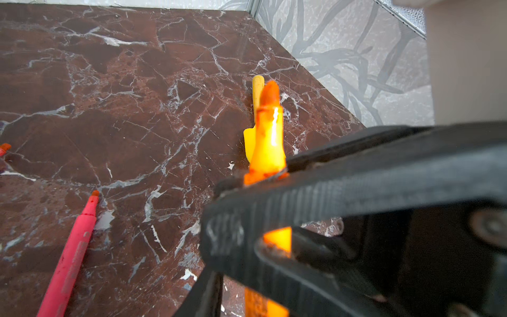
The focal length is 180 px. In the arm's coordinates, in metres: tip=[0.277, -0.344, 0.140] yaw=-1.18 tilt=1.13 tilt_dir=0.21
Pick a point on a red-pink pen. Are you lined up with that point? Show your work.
Red-pink pen: pixel (57, 296)
Going straight down, the gripper lands at: (209, 279)
Error right in the image ≈ -0.121 m
Error up in the image ≈ -0.013 m
Image right, in the arm's axes = (cos(yaw), sin(yaw)) = (cos(-1.18), sin(-1.18)) = (0.381, -0.925)
Image up, in the arm's axes = (-sin(yaw), cos(yaw)) = (0.925, 0.381)
Move = error right * image right + error up * image up = -0.121 * (0.381, -0.925) + (-0.013) * (0.925, 0.381) = (-0.058, 0.107) m
Goal = tip + move = (0.277, -0.344) + (-0.058, 0.107) = (0.219, -0.237) m
Distance to move = sqrt((-0.058)^2 + 0.107^2) = 0.122 m
Lined up (within 0.02 m)? 0.122 >= 0.02, so no
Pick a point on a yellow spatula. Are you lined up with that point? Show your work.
Yellow spatula: pixel (257, 82)
Going straight down, the gripper lands at: (209, 279)
Error right in the image ≈ 0.049 m
Error up in the image ≈ 0.308 m
Image right, in the arm's axes = (cos(yaw), sin(yaw)) = (cos(-1.18), sin(-1.18)) = (0.381, -0.925)
Image up, in the arm's axes = (-sin(yaw), cos(yaw)) = (0.925, 0.381)
Move = error right * image right + error up * image up = 0.049 * (0.381, -0.925) + 0.308 * (0.925, 0.381) = (0.304, 0.072) m
Goal = tip + move = (0.277, -0.344) + (0.304, 0.072) = (0.581, -0.272) m
Distance to move = sqrt(0.304^2 + 0.072^2) = 0.312 m
Lined up (within 0.02 m)? 0.312 >= 0.02, so no
